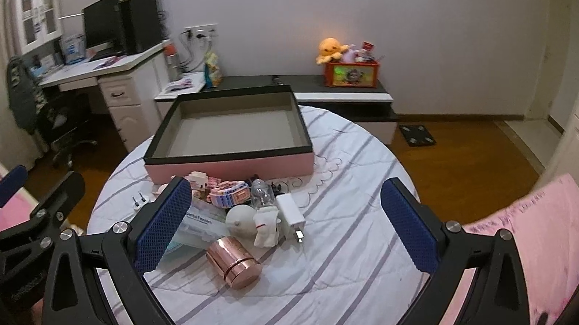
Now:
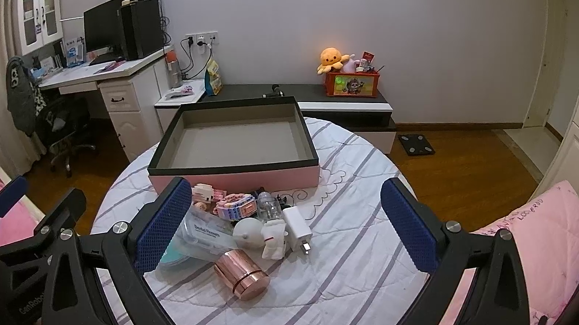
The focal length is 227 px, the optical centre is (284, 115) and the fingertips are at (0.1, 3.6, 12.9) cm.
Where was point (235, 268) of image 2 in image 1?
[227, 255]
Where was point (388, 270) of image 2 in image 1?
[384, 259]
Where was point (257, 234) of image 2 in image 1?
[249, 221]
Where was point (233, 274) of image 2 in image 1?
[225, 262]
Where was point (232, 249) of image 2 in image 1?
[224, 236]
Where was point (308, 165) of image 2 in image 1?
[303, 151]
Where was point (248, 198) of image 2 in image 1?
[241, 185]
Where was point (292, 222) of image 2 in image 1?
[285, 209]
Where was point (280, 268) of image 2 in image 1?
[273, 257]
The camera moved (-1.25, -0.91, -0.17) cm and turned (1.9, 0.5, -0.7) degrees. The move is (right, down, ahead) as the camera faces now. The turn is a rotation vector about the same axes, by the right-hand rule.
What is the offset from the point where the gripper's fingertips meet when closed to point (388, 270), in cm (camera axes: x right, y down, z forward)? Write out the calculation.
Same point in image 1: (384, 259)
Lens distortion: too large to triangulate
Depth by eye ≈ 21.4 cm
Right of the camera ≈ 13.1 cm
Down from the camera ≈ 19.6 cm
From the fingertips = (right, down, depth) - fingertips = (13.1, 19.6, 21.4) - (0.1, 3.6, 12.9) = (13.0, 16.0, 8.5) cm
If I closed now, would that point be between the fingertips? no
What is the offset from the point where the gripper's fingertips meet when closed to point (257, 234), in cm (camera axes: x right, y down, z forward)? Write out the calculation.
Same point in image 1: (249, 221)
Lens distortion: significant, but it mostly cancels in the depth
With the camera's turn undone = (249, 221) rotated by (-1.9, -0.5, 0.7) degrees = (245, 230)
Disparity in x = 245 - 257 = -12 px
Pixels from centre = 245 - 284 = -39 px
Depth = (focal length · move right - pixels from centre · move ahead) / disparity = (227 · (-1.25) - (-39) · (-0.17)) / (-12) = (-283.75 - 6.63) / (-12) = -290.38 / (-12) = 24.2 cm
Right of the camera ≈ -3.3 cm
Down from the camera ≈ 14.2 cm
From the fingertips = (right, down, depth) - fingertips = (-3.3, 14.2, 24.2) - (0.1, 3.6, 12.9) = (-3.4, 10.6, 11.3) cm
If I closed now, would that point be between the fingertips? no
